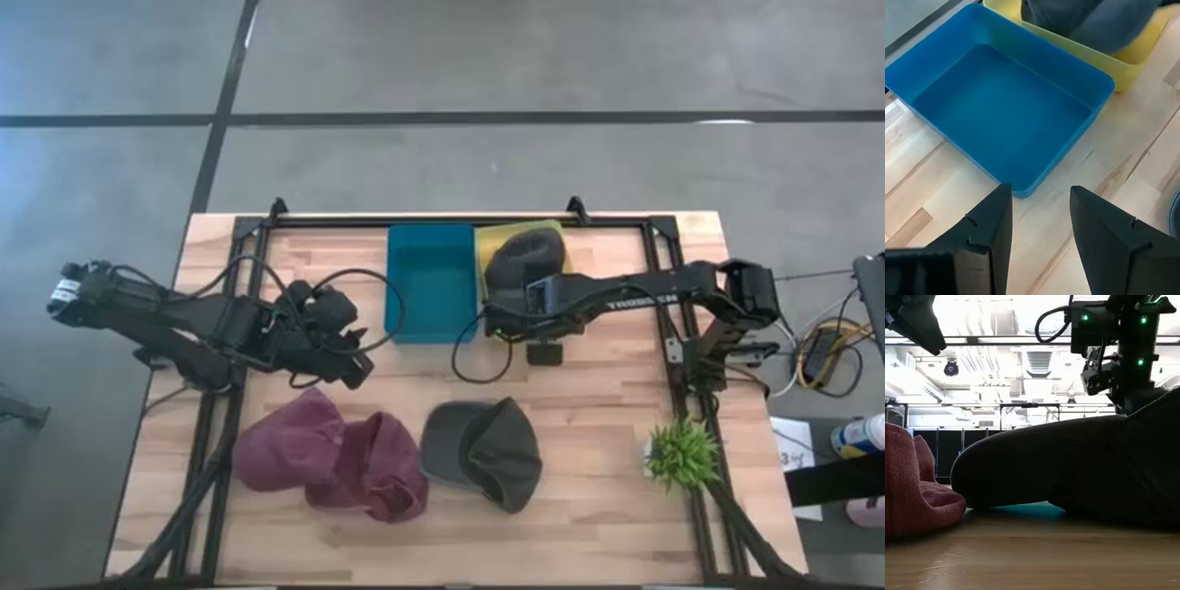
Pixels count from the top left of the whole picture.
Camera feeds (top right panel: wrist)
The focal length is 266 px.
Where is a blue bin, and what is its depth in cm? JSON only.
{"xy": [1002, 107], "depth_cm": 40.2}
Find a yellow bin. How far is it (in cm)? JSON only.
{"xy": [1120, 69], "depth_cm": 34.8}
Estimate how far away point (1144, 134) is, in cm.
37.3
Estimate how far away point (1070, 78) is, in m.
0.385
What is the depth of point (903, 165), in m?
0.371
